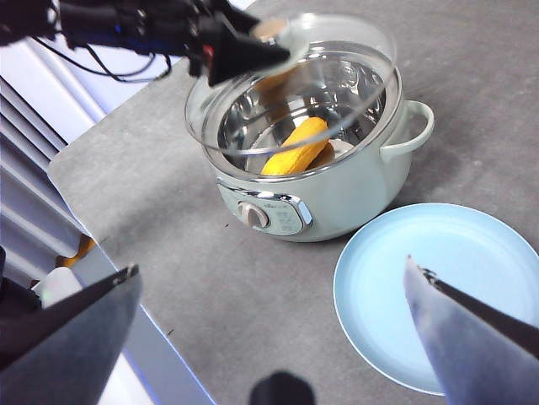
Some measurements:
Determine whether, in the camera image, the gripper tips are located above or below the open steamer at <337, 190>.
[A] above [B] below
[B] below
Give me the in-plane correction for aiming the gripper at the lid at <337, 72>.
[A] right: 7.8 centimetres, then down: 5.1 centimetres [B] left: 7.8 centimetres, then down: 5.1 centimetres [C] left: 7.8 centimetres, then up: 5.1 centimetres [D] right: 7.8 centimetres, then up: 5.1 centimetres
[D] right: 7.8 centimetres, then up: 5.1 centimetres
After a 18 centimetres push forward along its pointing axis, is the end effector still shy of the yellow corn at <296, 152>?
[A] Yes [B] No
[A] Yes
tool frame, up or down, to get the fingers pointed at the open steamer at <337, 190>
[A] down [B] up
[A] down
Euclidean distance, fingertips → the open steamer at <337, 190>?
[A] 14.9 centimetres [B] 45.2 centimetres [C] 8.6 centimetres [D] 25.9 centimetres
[D] 25.9 centimetres
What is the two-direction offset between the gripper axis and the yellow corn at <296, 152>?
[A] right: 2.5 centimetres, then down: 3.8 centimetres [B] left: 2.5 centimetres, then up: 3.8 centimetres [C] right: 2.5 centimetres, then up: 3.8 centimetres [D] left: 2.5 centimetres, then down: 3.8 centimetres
[A] right: 2.5 centimetres, then down: 3.8 centimetres
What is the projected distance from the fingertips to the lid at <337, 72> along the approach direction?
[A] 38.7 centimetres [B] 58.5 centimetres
[A] 38.7 centimetres
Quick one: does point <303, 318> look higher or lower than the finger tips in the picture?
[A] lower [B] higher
[A] lower
